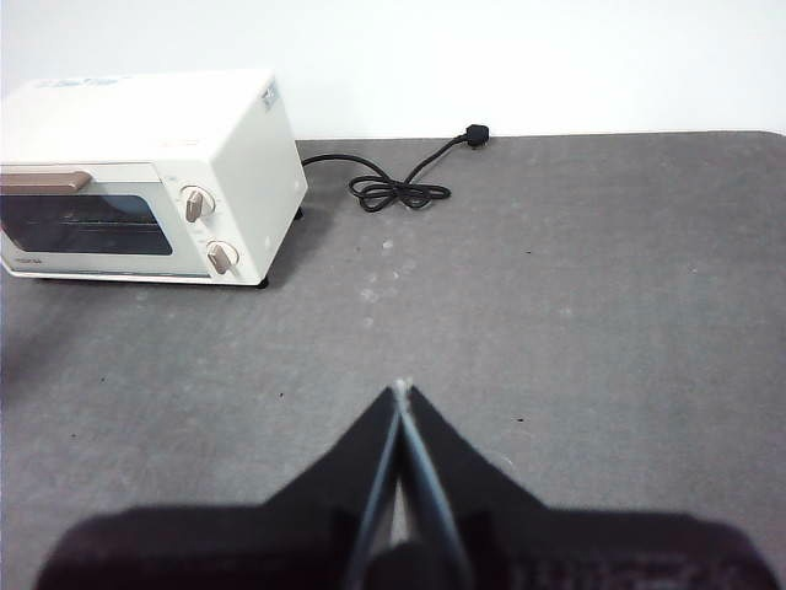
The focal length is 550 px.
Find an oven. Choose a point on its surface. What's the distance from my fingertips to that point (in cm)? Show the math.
Where the fingertips would meet: at (402, 400), depth ≈ 13.4 cm
Oven: at (149, 137), depth ≈ 58.5 cm
Ahead = object depth - fingertip depth = 58.5 - 13.4 = 45.1 cm
Right of the fingertips ≈ -26.6 cm
Down from the fingertips ≈ -19.0 cm
Distance = sqrt(ahead^2 + right^2 + down^2) = sqrt(45.1^2 + (-26.6)^2 + (-19.0)^2) = 55.7 cm
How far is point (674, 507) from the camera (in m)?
0.461
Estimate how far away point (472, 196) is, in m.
0.790
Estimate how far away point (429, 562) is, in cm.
9.1
